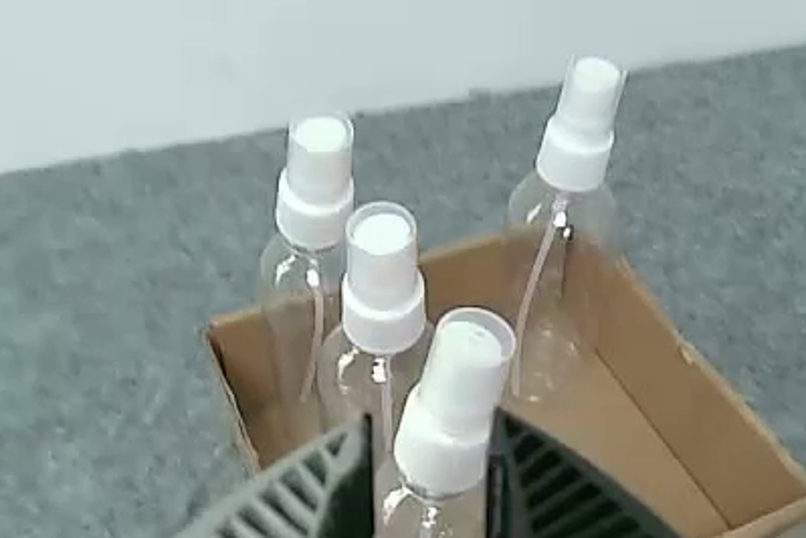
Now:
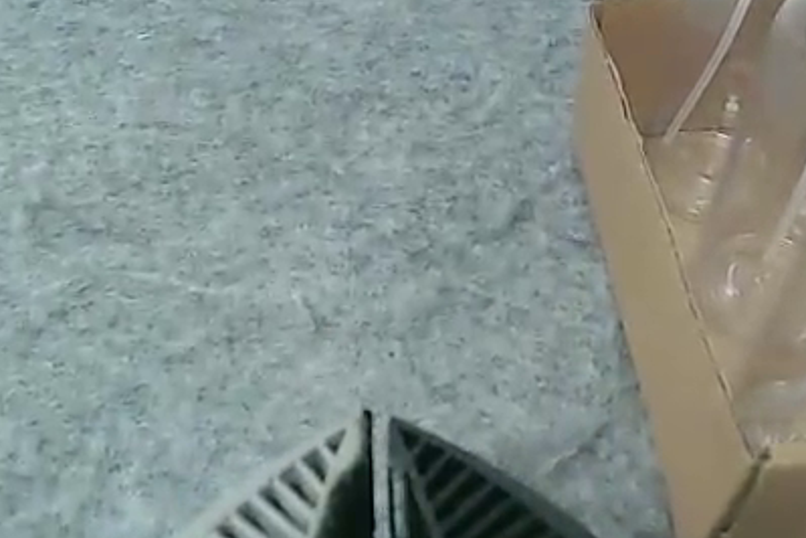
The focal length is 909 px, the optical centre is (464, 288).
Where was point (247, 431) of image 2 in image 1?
out of view
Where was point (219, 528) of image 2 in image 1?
on the gripper
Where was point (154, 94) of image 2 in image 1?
out of view
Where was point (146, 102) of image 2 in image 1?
out of view
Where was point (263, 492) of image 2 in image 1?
on the gripper
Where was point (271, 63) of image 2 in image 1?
out of view
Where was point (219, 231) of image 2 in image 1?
out of view
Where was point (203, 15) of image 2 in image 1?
out of view
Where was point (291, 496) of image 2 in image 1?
on the gripper
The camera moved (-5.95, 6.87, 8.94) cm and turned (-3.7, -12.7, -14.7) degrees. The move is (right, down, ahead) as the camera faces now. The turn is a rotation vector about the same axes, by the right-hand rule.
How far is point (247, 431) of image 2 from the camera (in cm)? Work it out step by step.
Same point in image 1: out of view, so can't triangulate
Depth by eye ≈ 25.8 cm
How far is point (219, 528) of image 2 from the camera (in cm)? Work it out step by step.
Same point in image 1: it moves with the camera, so can't triangulate
Depth by eye ≈ 10.3 cm
